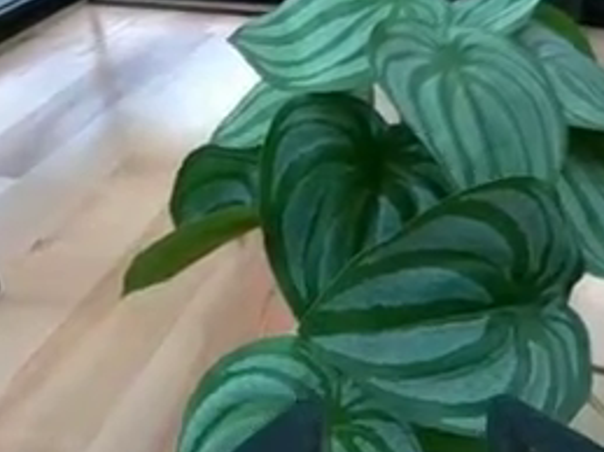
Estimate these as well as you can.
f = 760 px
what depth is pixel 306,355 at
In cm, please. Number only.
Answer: 16.9
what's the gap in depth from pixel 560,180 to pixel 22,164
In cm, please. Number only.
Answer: 24.6
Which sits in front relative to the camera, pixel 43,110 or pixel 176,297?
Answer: pixel 176,297
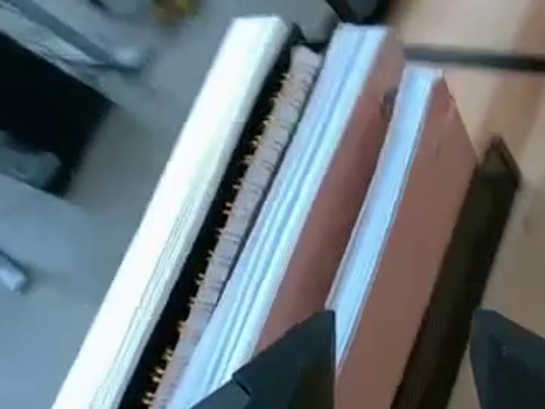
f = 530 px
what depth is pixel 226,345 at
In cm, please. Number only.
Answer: 17.7
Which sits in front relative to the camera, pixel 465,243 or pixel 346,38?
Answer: pixel 346,38
